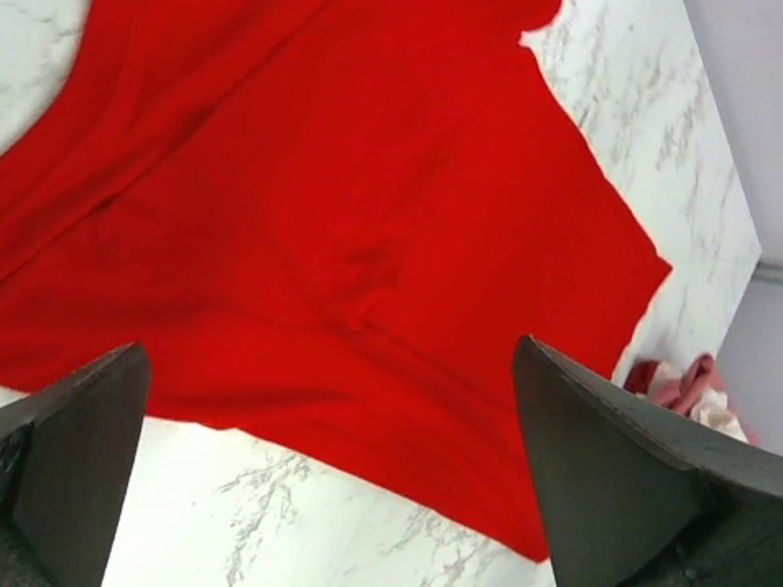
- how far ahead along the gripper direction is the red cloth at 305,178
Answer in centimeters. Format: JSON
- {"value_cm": 20.4}
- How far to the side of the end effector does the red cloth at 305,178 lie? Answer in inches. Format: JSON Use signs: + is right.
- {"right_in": -0.6}
